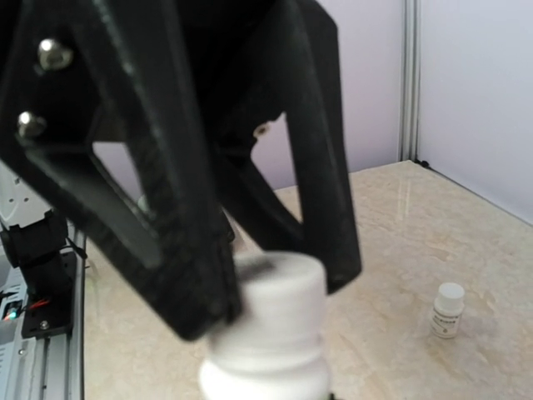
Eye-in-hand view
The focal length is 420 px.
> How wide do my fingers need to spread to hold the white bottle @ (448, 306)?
33 mm
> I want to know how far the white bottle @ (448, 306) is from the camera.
437 mm
